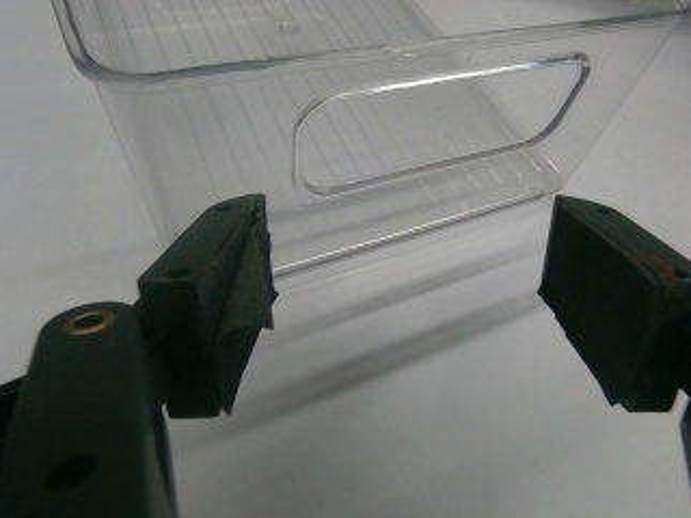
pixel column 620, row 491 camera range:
12.8 centimetres
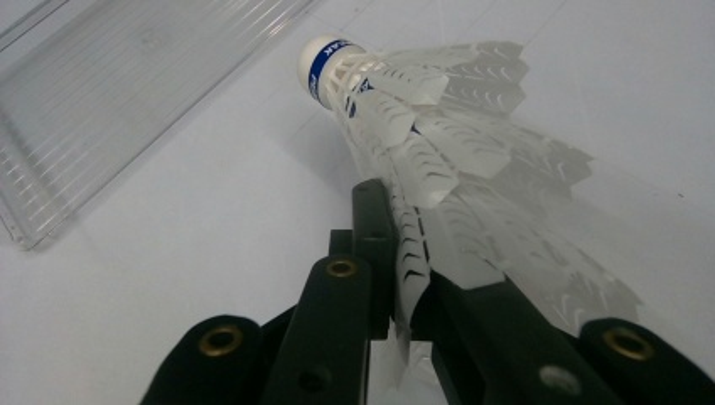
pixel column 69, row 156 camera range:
20.7 centimetres
